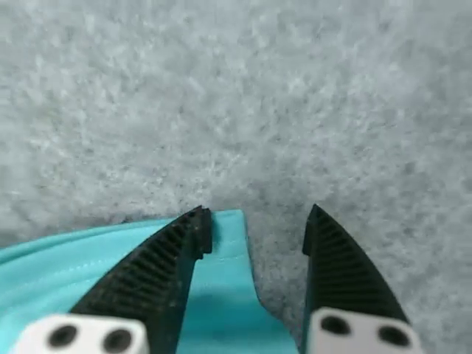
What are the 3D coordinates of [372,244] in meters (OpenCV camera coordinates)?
(0.054, 0.027, 0.129)

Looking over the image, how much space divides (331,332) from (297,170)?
59 millimetres

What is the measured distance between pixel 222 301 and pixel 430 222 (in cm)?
8.4

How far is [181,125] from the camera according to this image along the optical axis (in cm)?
11.8

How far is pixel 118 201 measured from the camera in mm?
125

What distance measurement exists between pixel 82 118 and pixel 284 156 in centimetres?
7.3

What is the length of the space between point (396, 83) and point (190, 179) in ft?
0.26

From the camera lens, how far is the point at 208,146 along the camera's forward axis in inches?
4.70

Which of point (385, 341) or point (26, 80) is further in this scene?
point (26, 80)

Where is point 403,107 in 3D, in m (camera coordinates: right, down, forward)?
(0.059, -0.022, 0.115)

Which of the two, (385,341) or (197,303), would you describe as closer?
(385,341)

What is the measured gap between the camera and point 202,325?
0.13m

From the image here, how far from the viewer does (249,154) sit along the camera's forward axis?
12.0cm

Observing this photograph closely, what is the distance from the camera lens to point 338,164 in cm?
12.0

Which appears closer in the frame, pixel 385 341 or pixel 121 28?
pixel 385 341

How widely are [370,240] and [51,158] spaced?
122 mm

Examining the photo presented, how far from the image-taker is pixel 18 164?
12.2 cm

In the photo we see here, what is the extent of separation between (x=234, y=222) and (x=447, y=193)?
0.260 feet

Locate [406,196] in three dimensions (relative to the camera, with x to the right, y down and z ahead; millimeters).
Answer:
(64, 9, 123)

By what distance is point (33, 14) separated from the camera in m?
0.11

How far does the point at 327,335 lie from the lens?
0.07m
